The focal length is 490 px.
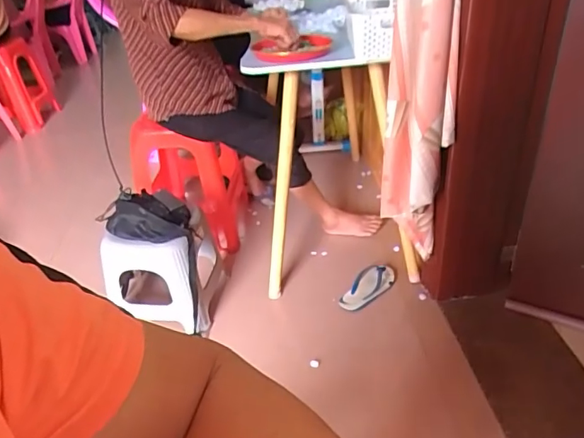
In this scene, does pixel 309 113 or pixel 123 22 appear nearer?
pixel 123 22

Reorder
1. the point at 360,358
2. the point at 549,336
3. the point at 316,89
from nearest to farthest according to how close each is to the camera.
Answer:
the point at 549,336 < the point at 360,358 < the point at 316,89

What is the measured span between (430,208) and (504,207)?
0.231 m

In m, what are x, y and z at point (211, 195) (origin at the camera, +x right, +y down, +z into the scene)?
(-0.285, -0.085, 1.734)

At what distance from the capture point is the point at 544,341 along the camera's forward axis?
4.310 feet

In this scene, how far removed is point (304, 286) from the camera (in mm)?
1623

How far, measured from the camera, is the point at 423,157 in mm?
1208

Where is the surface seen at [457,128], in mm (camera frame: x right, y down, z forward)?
(420, -229, 1237)

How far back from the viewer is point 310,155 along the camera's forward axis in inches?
94.13

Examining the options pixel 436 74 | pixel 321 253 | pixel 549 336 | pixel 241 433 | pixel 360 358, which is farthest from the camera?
pixel 321 253

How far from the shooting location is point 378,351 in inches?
57.04

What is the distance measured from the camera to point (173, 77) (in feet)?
4.644

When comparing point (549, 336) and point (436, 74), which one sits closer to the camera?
point (436, 74)

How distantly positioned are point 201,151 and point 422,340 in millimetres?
899

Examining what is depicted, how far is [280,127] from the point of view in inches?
57.32

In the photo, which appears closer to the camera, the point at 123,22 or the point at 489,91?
the point at 489,91

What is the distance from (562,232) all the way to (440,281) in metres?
0.391

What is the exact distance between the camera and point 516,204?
4.529ft

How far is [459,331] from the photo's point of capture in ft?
4.644

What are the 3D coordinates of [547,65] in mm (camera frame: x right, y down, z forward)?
(606, -364, 1156)

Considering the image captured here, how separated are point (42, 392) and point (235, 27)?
1.162 metres

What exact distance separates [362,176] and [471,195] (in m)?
0.839

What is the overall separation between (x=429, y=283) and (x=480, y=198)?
1.169ft
